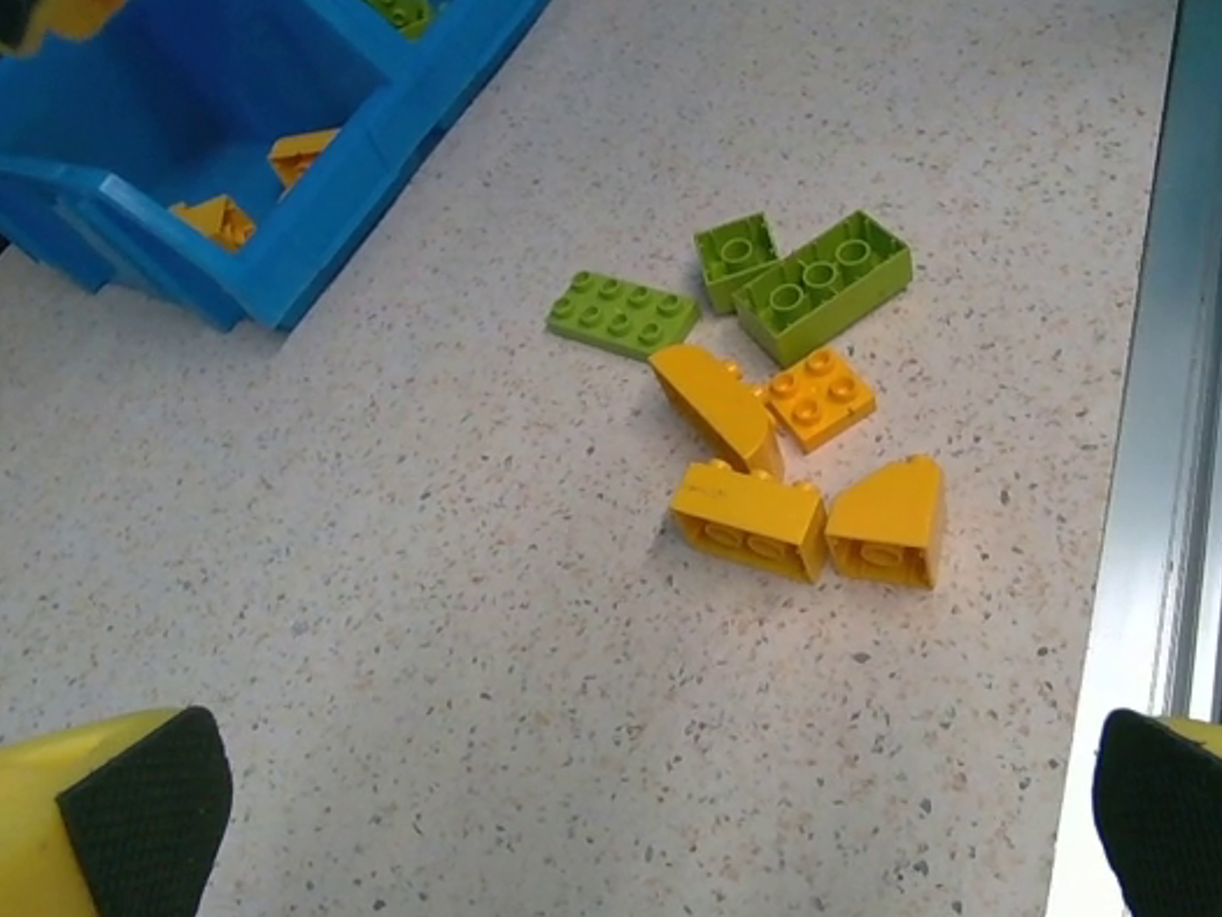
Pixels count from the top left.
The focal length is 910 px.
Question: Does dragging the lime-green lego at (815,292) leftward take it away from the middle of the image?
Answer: no

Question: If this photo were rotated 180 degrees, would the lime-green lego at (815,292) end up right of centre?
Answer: no

